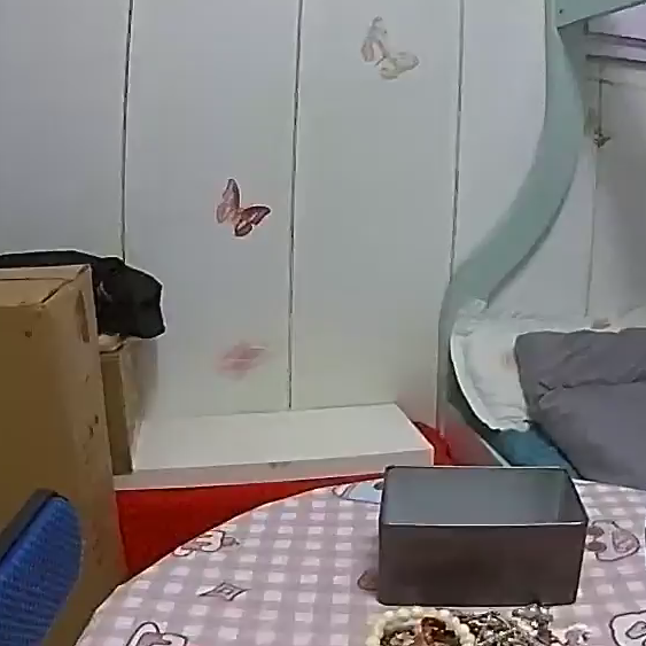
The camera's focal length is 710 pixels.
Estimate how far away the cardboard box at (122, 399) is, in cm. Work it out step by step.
Real size ≈ 27.0 cm
Opposite edges: (122, 337), (122, 473)
Apparent size = 473 - 337 = 136 px
Depth = focal length · real size / apparent size = 710 · 27.0 / 136 = 141.0 cm
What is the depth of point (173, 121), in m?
1.543
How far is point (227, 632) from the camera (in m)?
0.418
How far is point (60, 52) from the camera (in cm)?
145.2
